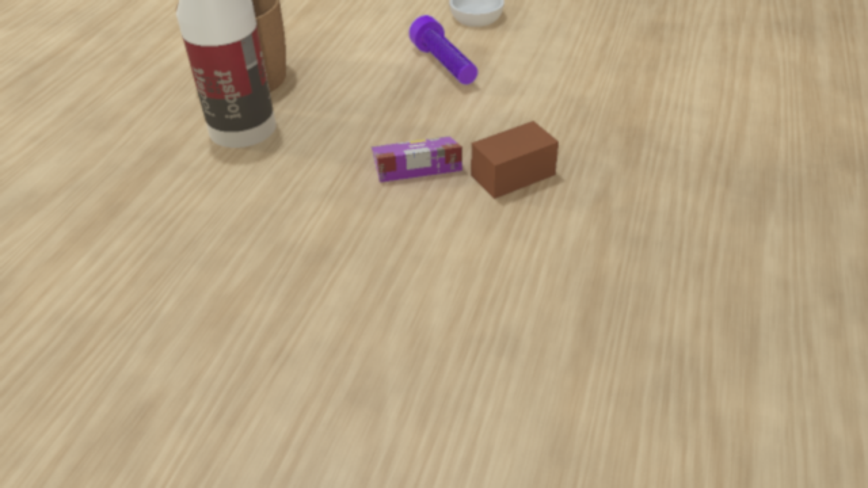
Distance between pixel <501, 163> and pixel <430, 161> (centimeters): 6.1 cm
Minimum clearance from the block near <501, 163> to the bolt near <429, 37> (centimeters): 10.6 cm
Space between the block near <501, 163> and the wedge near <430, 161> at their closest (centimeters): 0.9 cm
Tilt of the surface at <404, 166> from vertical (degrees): 0°
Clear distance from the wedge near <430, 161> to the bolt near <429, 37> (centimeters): 6.8 cm
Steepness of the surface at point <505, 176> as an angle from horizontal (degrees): 90°
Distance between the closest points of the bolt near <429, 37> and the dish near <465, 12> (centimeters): 3.6 cm
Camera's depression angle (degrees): 43°
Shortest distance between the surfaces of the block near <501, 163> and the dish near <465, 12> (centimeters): 21.1 cm
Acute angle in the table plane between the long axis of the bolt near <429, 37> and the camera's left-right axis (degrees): 64°
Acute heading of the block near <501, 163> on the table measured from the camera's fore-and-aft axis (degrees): 62°
